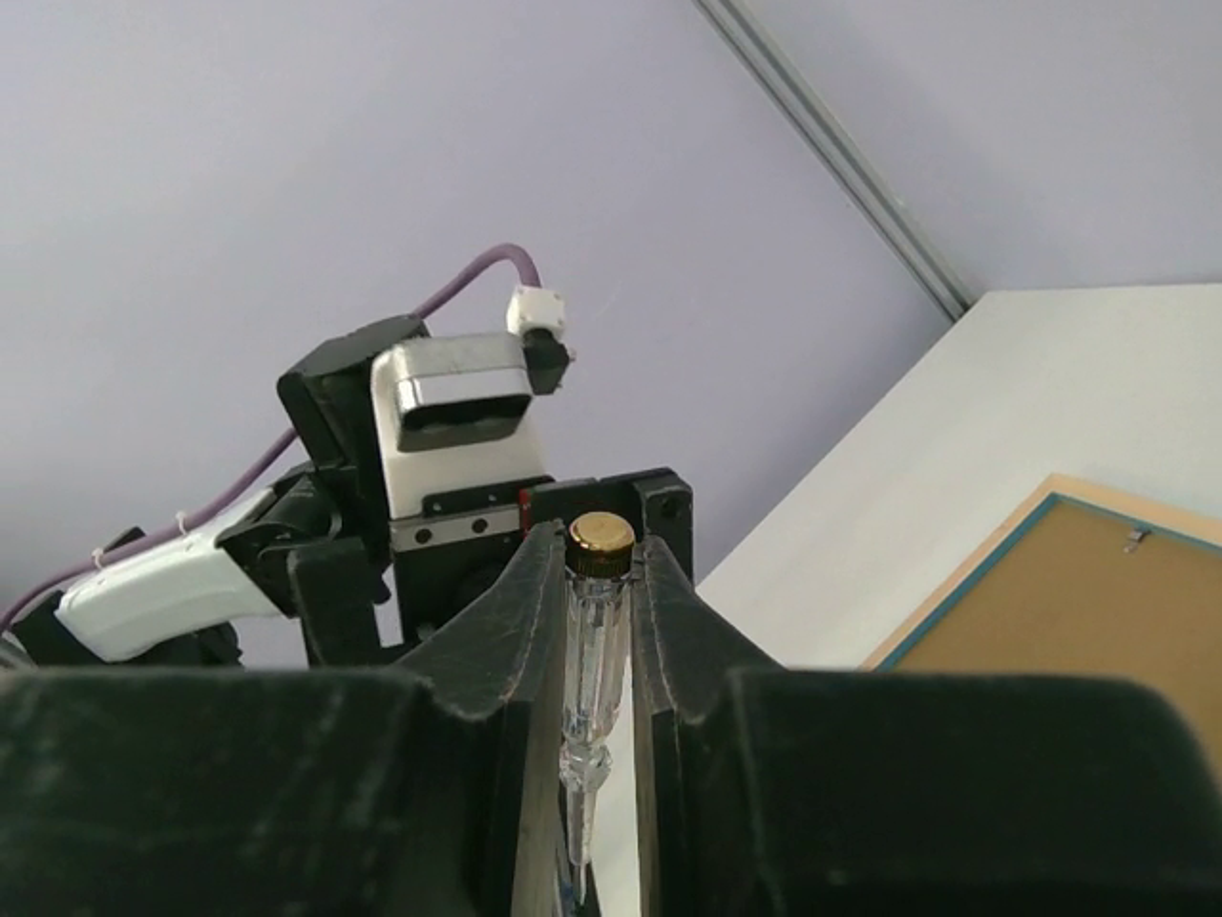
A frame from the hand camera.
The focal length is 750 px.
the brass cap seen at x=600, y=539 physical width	1 cm
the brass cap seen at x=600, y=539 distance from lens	14 cm
